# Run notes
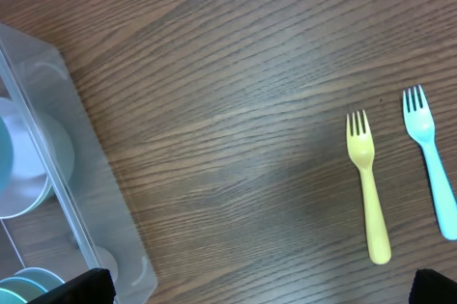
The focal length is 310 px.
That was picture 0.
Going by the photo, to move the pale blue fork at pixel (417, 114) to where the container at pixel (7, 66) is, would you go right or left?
left
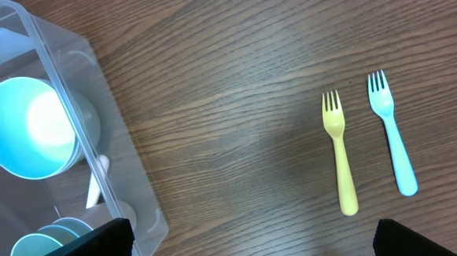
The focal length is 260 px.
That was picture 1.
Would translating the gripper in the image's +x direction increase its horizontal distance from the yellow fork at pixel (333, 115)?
no
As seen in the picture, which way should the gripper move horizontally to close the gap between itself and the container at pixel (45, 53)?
left
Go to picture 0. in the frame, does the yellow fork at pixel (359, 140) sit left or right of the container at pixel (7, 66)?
right
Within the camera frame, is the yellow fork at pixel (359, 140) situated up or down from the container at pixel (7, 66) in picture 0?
down
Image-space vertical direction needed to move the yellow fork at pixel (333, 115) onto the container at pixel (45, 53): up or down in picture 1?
up
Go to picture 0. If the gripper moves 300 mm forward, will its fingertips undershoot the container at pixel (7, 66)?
no
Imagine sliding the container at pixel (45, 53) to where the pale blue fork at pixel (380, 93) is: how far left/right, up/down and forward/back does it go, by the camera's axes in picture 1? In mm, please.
right 351; down 29; forward 54
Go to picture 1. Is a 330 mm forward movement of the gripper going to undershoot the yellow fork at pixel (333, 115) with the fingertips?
no
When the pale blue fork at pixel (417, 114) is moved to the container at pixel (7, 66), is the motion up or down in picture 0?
up
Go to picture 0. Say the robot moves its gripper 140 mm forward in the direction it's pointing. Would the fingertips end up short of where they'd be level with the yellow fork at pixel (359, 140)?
yes
